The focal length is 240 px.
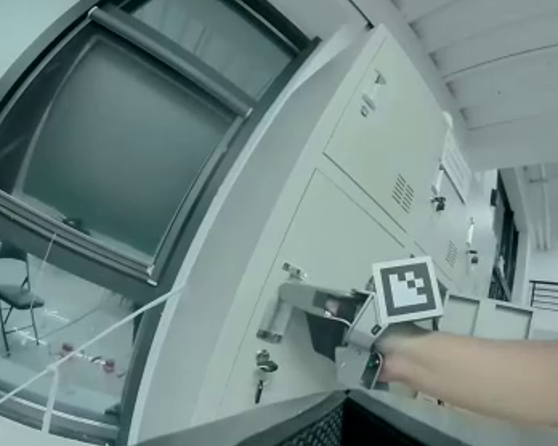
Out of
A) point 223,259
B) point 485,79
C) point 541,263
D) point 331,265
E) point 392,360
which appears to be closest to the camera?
point 392,360

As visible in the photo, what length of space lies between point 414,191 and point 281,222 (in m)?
0.35

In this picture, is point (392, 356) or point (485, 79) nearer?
point (392, 356)

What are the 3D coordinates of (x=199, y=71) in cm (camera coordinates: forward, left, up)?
(99.1, 34.7, 63.6)

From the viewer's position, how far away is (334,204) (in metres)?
0.38

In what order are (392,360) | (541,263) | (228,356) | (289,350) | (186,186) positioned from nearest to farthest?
(392,360)
(228,356)
(289,350)
(186,186)
(541,263)

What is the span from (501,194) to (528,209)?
1.00m

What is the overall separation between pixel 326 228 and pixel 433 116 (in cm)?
51.7

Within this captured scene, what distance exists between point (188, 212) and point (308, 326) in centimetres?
78.3

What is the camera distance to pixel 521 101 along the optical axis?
3.621ft

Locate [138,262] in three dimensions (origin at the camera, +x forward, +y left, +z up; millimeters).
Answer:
(880, 527, -127)

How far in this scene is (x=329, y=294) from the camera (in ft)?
0.83

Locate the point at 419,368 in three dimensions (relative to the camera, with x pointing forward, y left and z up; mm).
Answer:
(185, -137, -143)

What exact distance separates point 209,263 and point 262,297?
0.670ft

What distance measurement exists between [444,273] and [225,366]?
0.60 meters

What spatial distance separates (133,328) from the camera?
33.43 inches

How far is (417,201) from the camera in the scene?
504 millimetres

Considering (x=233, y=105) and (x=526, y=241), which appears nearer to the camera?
(x=233, y=105)

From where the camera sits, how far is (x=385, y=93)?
478 mm

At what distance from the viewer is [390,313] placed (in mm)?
204

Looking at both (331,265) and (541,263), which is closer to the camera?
(331,265)

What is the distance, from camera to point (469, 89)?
1315 millimetres

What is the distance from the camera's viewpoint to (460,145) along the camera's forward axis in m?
1.48
